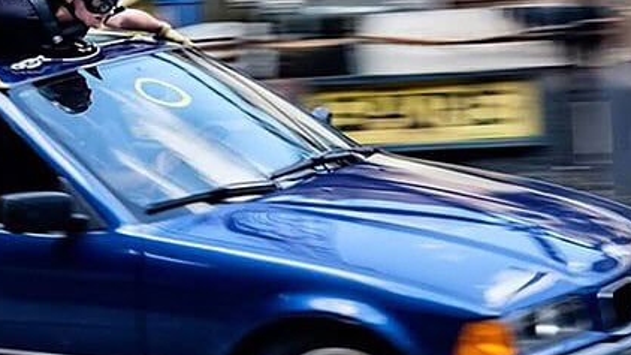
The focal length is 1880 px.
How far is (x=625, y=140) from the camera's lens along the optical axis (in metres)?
9.33

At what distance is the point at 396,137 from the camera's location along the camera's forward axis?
9525 millimetres

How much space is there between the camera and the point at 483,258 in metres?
5.75

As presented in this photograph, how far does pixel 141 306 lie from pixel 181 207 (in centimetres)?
39

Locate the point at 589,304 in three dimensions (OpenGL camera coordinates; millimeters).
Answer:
(841, -390, -5776)

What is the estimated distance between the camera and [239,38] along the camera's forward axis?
9879mm

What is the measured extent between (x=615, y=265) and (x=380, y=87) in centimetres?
368

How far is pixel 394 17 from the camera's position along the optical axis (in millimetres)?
9692

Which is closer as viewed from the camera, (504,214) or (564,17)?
(504,214)

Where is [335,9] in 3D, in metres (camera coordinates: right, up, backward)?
(0.10, 0.87, -9.78)

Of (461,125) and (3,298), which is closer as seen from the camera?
(3,298)

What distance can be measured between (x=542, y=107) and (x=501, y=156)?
12.5 inches

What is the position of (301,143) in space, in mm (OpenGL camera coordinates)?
(-52, 126, -6919)

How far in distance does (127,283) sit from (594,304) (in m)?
1.45

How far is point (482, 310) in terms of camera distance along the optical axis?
549 cm

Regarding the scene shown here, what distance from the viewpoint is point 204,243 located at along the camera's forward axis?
19.2 feet

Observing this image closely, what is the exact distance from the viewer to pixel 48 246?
603 centimetres

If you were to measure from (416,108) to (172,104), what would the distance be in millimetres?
3022

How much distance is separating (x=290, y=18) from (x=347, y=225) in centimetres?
400

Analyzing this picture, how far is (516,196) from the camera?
656 centimetres

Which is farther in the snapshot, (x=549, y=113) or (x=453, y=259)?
(x=549, y=113)
